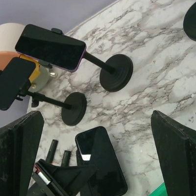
The Euclidean distance from the gripper fingertips to the flat phone located at column 102, row 164 is 12 inches.
